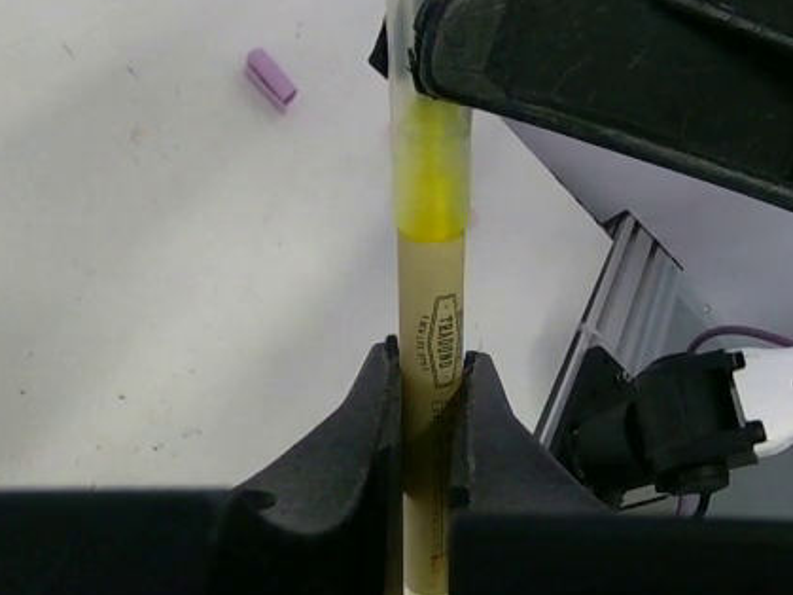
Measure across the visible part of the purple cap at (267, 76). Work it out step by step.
Physical span ≈ 4.2 cm
Edge pixels: (248, 57), (291, 100)
Span in the image = √((291 − 248)² + (100 − 57)²) = 61 px
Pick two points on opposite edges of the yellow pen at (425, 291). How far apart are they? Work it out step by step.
Physical span ≈ 1.0 cm
Edge pixels: (397, 292), (462, 290)
Span in the image = √((462 − 397)² + (292 − 290)²) = 65 px
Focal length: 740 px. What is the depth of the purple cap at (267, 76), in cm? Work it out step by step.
Distance from the camera = focal length × physical span / span in the image = 740 × 4.2 / 61 = 51.0 cm
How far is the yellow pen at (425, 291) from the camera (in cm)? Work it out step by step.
Distance from the camera = focal length × physical span / span in the image = 740 × 1.0 / 65 = 11.4 cm
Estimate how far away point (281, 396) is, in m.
0.44
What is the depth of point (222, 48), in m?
0.52
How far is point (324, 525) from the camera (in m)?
0.07
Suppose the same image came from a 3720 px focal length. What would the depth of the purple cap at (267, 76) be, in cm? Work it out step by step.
Distance from the camera = focal length × physical span / span in the image = 3720 × 4.2 / 61 = 256.1 cm
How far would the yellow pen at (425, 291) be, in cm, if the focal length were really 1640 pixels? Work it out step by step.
Distance from the camera = focal length × physical span / span in the image = 1640 × 1.0 / 65 = 25.2 cm
